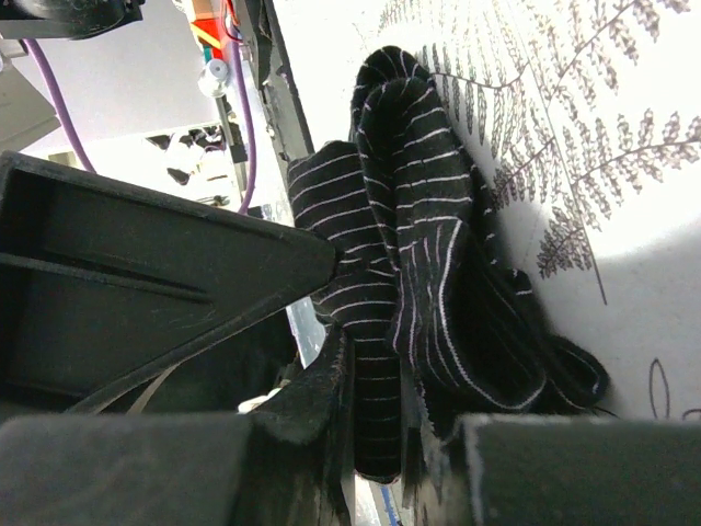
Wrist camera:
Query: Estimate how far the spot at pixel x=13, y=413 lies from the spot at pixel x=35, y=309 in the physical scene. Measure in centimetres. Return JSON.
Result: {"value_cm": 2.6}
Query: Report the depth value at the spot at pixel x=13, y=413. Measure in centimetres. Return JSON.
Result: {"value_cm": 12.0}
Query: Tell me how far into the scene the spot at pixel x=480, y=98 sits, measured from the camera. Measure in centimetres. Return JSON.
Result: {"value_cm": 9.2}
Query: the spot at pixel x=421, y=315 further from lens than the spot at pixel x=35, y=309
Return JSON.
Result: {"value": false}
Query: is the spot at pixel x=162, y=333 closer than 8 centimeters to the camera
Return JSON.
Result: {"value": false}
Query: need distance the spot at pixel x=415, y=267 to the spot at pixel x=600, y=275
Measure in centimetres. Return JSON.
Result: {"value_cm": 4.1}
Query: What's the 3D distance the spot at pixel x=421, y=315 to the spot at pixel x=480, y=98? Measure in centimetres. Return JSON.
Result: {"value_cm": 4.6}
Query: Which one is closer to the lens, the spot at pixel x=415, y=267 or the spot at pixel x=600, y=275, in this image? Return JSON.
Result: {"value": "spot at pixel x=600, y=275"}
